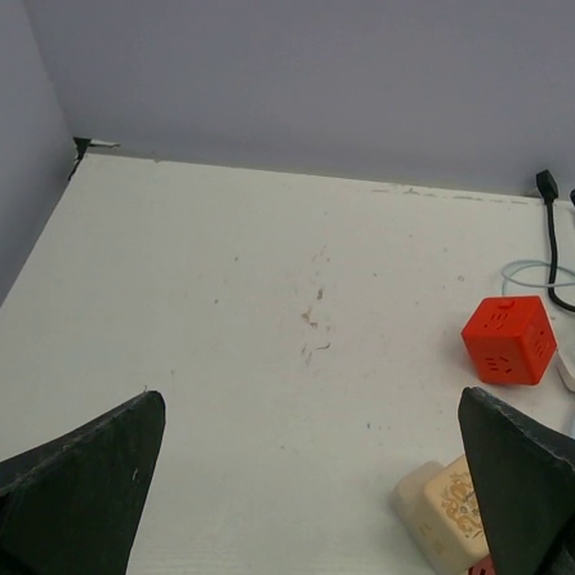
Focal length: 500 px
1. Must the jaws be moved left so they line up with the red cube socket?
no
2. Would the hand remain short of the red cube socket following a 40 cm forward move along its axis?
no
